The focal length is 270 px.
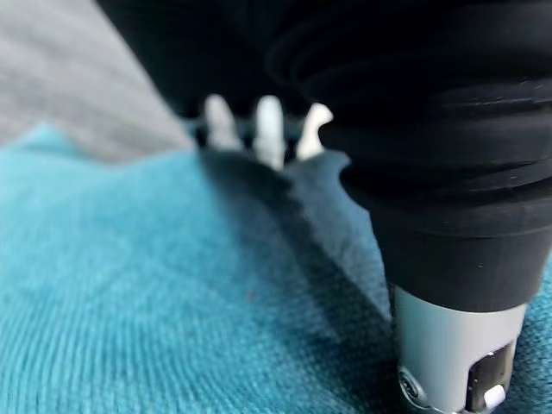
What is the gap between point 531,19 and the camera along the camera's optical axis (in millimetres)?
39

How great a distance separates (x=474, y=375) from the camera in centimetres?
7.2

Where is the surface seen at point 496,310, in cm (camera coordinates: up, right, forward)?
(-2.1, 5.1, 6.4)

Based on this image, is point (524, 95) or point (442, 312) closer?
point (524, 95)

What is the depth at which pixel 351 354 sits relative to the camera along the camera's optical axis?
8.5 centimetres

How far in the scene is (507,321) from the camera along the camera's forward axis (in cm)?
6.6

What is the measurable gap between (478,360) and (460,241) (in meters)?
0.035

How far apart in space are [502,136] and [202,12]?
0.289ft

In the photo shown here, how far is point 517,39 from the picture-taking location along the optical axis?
41mm

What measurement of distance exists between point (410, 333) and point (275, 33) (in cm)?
8.4

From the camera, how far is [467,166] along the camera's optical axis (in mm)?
51

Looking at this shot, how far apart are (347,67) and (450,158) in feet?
0.090

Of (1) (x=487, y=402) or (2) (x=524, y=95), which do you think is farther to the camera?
(1) (x=487, y=402)

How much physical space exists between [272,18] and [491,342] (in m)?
0.093

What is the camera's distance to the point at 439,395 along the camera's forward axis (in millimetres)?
73

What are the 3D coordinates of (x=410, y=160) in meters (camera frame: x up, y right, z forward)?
(0.012, 0.026, 0.055)

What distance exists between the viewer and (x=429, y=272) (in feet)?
0.210

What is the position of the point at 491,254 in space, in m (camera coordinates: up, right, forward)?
(-0.007, 0.045, 0.058)

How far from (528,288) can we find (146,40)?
135 millimetres

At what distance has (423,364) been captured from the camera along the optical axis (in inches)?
2.88
